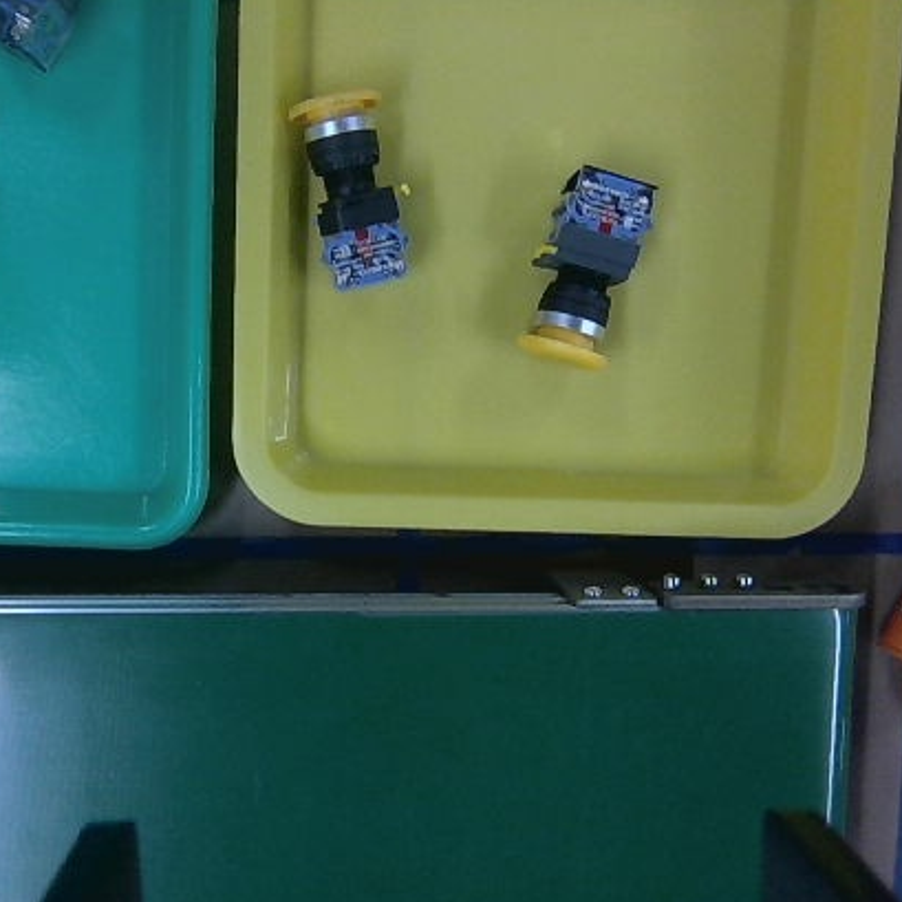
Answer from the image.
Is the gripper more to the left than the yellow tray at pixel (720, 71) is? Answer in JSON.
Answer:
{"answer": true}
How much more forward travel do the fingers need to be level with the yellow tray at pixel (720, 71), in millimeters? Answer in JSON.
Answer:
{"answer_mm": 297}
